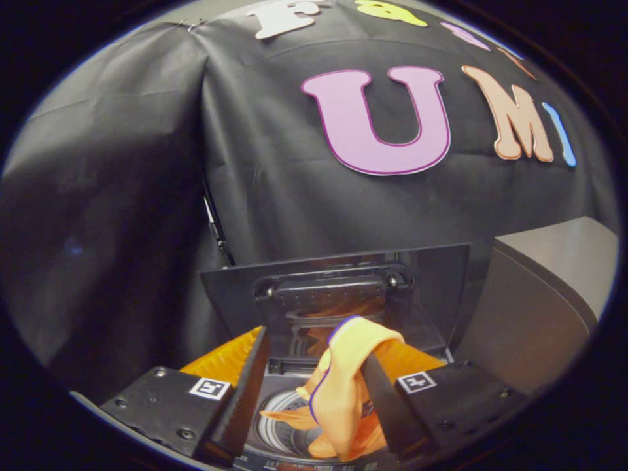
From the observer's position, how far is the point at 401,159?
391mm

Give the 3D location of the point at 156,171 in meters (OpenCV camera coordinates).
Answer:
(-0.258, -0.124, 0.267)

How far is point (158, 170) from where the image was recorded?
0.893ft

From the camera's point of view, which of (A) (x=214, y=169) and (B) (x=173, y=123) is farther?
(A) (x=214, y=169)

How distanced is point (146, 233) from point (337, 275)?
30.0cm

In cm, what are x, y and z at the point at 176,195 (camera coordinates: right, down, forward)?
(-24.5, -8.6, 32.3)

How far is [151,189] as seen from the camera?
0.870 feet

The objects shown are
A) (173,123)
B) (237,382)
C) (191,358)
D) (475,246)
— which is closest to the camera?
(237,382)

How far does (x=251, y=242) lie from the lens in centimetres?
44.6

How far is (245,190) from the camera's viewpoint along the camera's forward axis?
413 mm

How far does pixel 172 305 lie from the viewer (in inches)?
12.17

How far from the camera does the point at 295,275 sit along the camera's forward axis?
0.795 ft

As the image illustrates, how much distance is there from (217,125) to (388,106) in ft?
1.15

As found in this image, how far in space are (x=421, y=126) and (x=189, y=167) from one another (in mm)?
469

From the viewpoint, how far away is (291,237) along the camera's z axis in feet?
1.59

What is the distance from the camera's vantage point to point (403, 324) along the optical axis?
26.4cm

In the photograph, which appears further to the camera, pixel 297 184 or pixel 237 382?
pixel 297 184

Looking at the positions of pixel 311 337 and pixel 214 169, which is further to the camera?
pixel 214 169

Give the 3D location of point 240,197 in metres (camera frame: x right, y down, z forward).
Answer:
(-0.148, -0.090, 0.410)

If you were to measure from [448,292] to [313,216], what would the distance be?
32.3 cm

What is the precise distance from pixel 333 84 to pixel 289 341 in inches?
22.12

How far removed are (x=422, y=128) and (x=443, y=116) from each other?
0.219ft

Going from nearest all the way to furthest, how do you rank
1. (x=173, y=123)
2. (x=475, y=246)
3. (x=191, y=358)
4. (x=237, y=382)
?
(x=237, y=382), (x=173, y=123), (x=191, y=358), (x=475, y=246)
